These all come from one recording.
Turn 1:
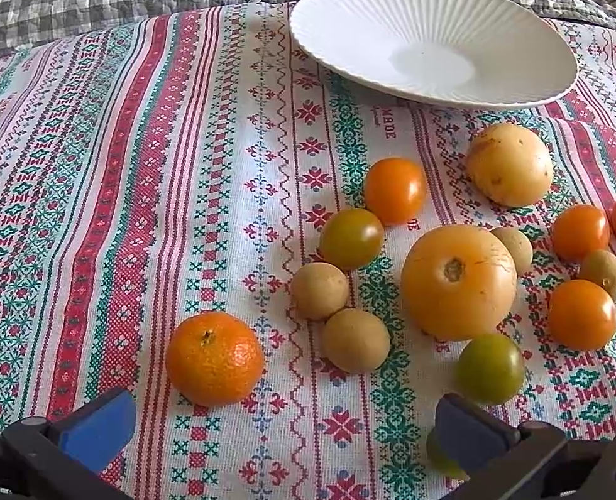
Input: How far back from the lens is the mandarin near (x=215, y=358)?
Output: around 6.5 inches
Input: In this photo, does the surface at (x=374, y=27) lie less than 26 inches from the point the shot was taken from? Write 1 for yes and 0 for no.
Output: 1
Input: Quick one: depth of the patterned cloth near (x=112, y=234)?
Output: around 9.6 inches
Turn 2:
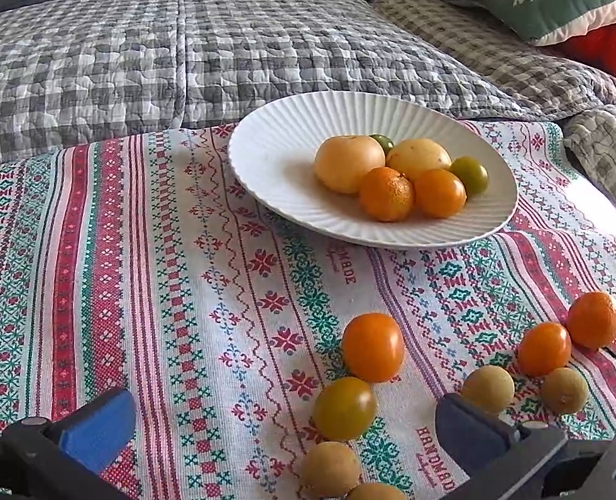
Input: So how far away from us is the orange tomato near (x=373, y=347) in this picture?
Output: around 9.0 inches
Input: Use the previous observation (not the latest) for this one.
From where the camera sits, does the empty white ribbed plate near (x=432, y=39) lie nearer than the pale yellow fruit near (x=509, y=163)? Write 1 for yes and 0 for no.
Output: 0
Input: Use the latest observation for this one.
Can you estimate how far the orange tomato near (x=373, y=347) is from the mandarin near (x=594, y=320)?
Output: around 5.8 inches
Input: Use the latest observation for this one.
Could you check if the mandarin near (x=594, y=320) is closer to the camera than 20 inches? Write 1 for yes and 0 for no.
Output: 1
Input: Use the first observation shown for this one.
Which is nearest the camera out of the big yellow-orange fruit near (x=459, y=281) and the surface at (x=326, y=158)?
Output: the big yellow-orange fruit near (x=459, y=281)
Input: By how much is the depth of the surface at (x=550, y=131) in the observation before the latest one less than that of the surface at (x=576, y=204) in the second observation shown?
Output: 4.1 inches
